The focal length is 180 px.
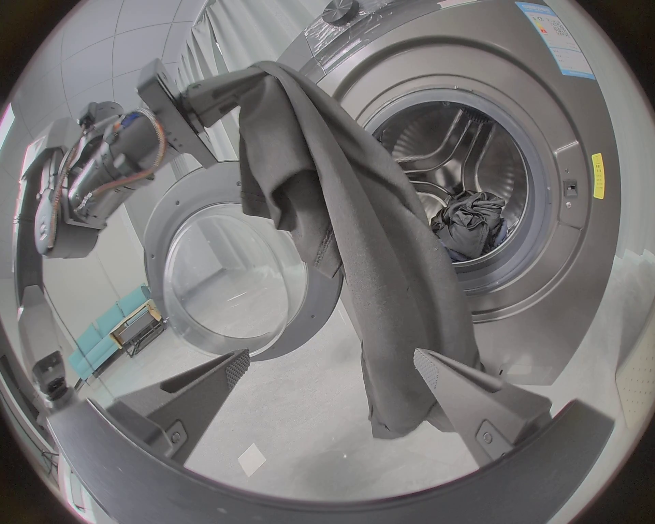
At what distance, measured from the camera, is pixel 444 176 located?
0.407 metres

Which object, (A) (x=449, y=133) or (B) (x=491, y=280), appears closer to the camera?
(B) (x=491, y=280)

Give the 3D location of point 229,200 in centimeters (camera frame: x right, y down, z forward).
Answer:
(-18.2, -11.2, 29.0)

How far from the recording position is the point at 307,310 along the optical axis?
382 millimetres

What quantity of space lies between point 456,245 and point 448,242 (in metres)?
0.021

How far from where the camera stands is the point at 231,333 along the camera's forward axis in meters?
0.368

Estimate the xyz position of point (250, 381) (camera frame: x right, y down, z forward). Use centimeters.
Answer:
(-33.7, 52.4, 64.0)

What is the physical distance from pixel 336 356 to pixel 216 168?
685mm

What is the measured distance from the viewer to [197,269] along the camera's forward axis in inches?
12.12

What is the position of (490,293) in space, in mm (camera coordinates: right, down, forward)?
(269, 53, 229)

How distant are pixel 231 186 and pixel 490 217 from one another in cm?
52.8

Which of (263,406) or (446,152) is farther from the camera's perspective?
(263,406)

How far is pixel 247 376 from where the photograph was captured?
2.214ft

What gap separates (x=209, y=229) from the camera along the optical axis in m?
0.294

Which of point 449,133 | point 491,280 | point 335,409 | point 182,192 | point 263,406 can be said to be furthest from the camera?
point 263,406

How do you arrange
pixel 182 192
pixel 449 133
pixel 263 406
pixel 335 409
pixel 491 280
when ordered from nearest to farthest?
pixel 491 280 → pixel 182 192 → pixel 449 133 → pixel 335 409 → pixel 263 406

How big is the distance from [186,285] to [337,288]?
32.4 centimetres

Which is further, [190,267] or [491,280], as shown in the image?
[190,267]

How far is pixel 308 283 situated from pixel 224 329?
23.0 cm

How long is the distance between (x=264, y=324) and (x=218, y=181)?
0.312 m

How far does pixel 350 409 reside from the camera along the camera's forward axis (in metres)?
0.420

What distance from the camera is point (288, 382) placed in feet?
1.932

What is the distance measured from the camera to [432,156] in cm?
40.2
